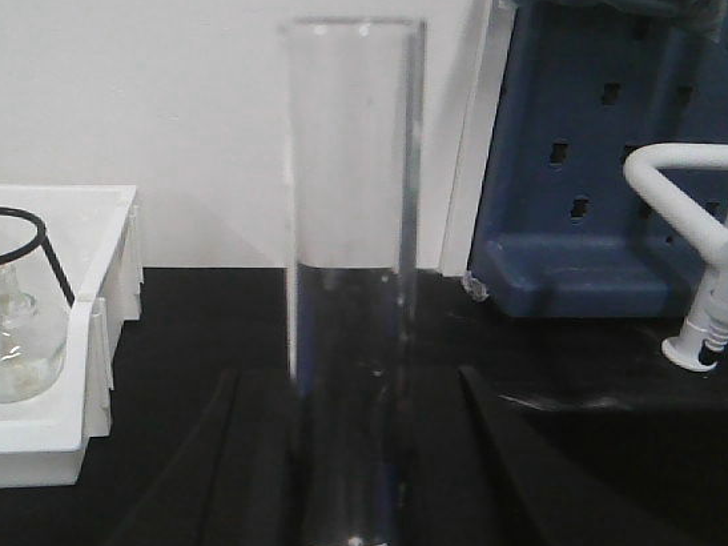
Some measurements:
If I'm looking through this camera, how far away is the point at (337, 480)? About 9.5 cm from the camera.
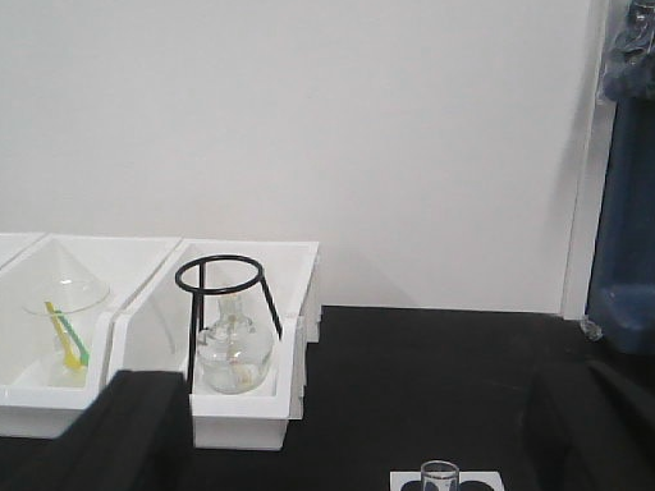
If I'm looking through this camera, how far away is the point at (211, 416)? About 52.9 cm from the camera.
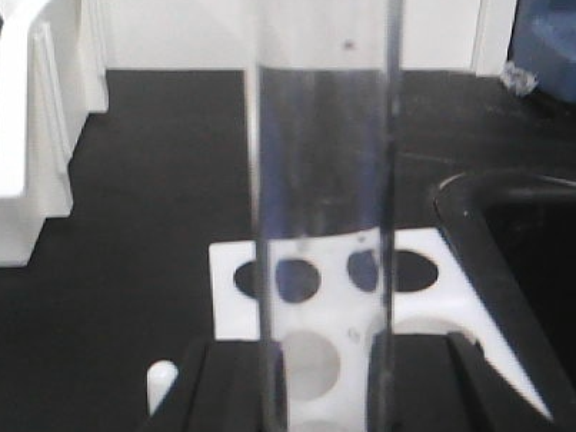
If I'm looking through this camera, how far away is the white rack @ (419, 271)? About 35.1 cm from the camera.
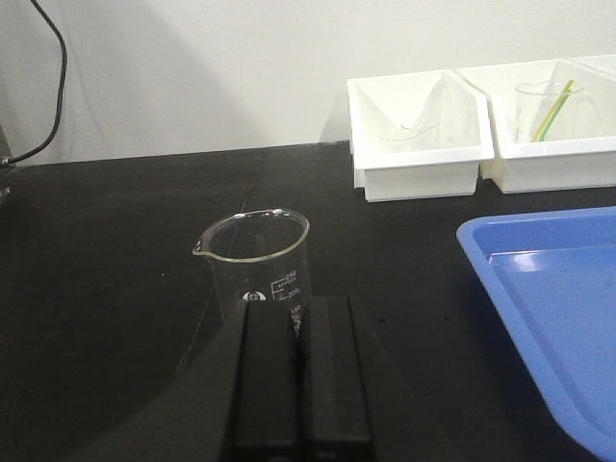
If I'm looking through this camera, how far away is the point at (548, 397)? About 26.5 cm from the camera.
